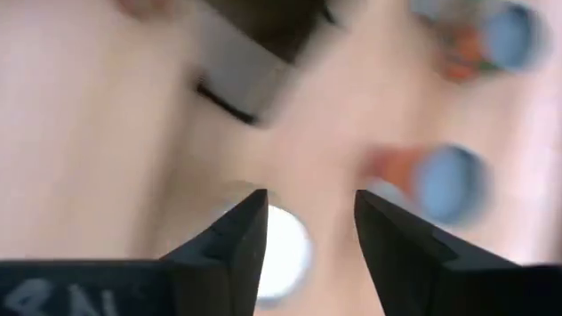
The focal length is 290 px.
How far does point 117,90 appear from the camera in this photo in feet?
0.686

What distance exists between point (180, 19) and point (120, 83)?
6.6 cm

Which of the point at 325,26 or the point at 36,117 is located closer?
the point at 36,117

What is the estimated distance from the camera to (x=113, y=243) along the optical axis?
0.211 m

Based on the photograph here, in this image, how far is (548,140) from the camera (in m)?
0.353

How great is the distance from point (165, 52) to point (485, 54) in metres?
0.283

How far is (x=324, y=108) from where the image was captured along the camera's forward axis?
29.0 centimetres

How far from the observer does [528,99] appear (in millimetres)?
344

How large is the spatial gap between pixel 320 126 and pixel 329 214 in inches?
3.57

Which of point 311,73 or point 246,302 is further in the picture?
point 311,73

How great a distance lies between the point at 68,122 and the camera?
0.664ft

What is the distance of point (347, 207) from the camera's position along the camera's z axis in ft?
0.981

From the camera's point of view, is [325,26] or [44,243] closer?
[44,243]

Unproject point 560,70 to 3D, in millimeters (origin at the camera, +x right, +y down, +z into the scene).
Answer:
(347, -108, 353)

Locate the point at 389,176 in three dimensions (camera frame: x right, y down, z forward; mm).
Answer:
(92, 16, 245)

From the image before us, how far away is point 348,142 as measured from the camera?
0.297 meters

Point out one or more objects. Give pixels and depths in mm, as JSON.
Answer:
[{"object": "white-topped can", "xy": [283, 248], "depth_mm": 286}]

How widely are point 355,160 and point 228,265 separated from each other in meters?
0.254
